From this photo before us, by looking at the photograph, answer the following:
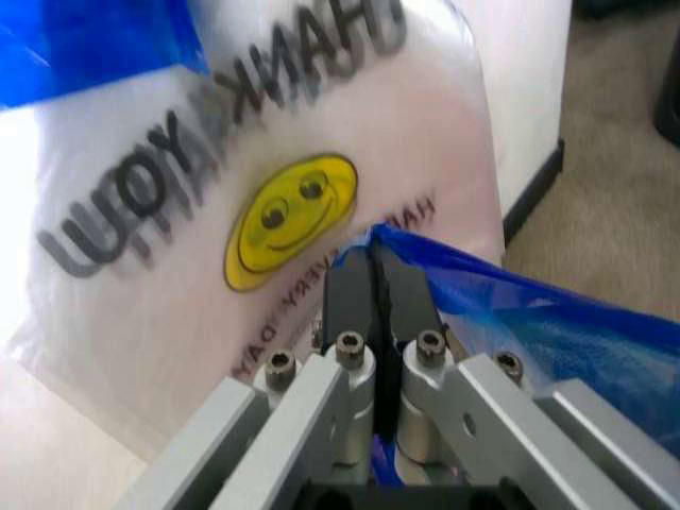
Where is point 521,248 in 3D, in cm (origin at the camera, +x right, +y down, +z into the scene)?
(33.4, -1.4, 62.3)

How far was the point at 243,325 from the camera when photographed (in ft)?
0.930

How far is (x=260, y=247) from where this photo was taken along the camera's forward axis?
278 millimetres

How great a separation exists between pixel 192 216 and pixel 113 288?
0.191ft

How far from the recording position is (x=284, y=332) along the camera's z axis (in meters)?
0.315

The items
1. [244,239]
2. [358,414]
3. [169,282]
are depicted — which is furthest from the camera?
[244,239]

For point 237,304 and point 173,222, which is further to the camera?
point 237,304

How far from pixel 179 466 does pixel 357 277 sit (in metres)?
0.070

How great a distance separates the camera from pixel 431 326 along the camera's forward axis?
3.95 inches

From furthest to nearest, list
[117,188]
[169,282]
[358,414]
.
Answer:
[169,282] > [117,188] > [358,414]

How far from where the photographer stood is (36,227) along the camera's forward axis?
0.576ft

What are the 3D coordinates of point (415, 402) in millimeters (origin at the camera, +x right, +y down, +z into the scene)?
(21, 28, 91)

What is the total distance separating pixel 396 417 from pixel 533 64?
543 mm

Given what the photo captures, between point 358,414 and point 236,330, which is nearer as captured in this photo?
point 358,414

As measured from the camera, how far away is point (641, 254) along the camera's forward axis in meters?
0.544

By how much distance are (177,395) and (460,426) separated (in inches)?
9.06

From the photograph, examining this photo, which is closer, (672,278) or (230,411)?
(230,411)

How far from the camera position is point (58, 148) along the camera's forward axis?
0.577 ft

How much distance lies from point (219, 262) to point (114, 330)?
0.244 ft

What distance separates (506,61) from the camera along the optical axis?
0.454 metres

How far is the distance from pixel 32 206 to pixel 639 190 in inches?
31.90

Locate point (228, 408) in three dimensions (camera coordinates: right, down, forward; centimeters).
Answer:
(-2.3, 2.4, 7.3)

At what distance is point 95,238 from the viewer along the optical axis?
0.193 meters
